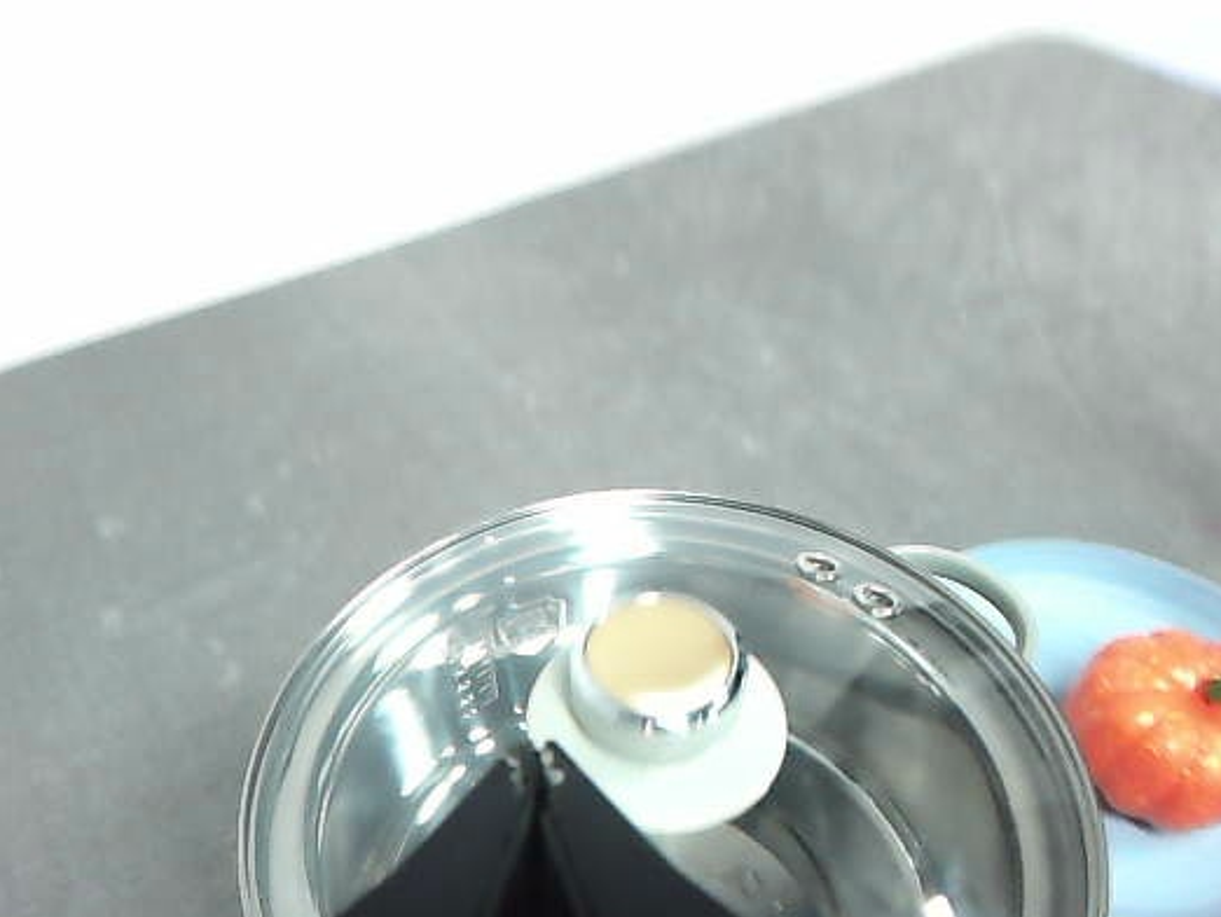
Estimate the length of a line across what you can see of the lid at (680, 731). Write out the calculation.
Actual size ≈ 24.2 cm
Edge pixels: (271, 718), (1073, 745)
Size in pixels = √((1073 − 271)² + (745 − 718)²) = 802 px
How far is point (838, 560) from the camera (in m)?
0.36
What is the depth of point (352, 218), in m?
0.80
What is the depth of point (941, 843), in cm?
35.0
